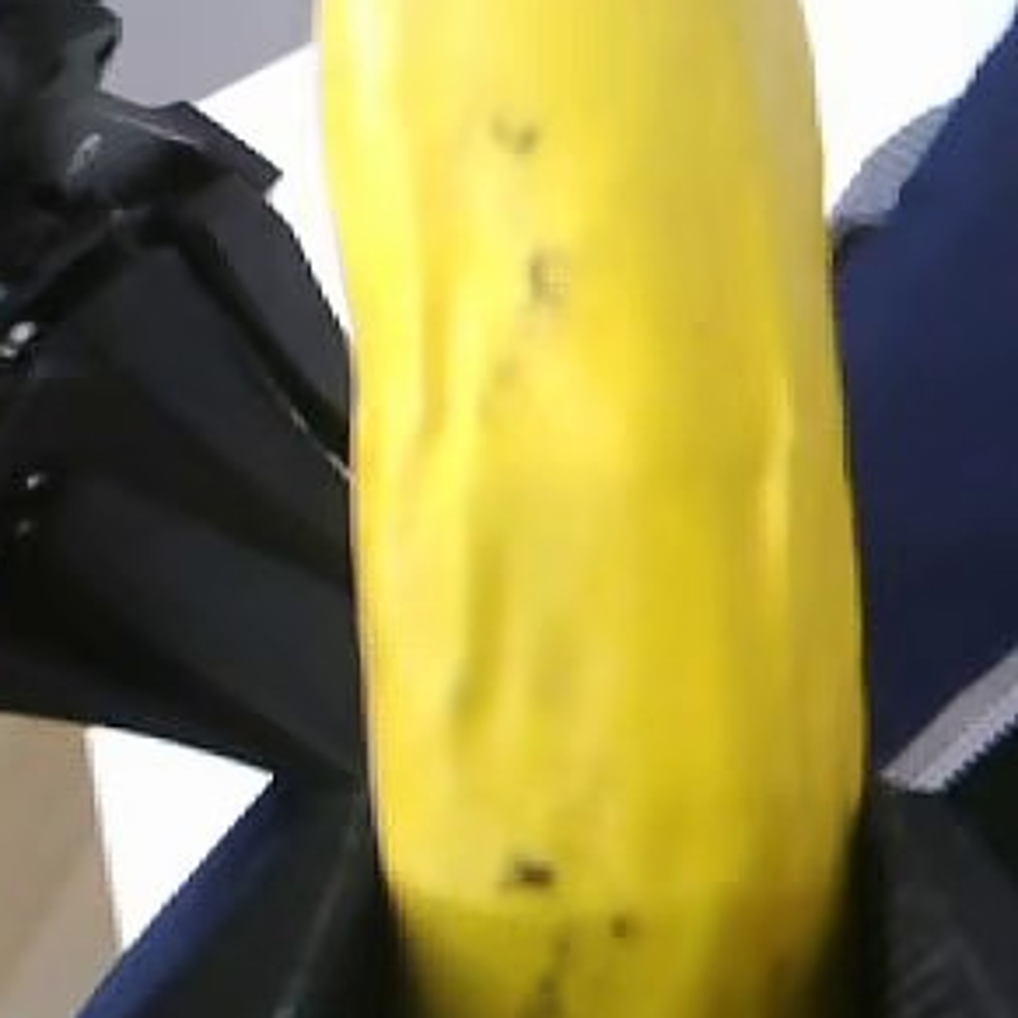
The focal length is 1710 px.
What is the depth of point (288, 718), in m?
0.19
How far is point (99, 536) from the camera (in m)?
0.18
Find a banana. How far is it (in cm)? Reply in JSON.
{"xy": [592, 568], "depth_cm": 10.0}
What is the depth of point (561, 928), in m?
0.10
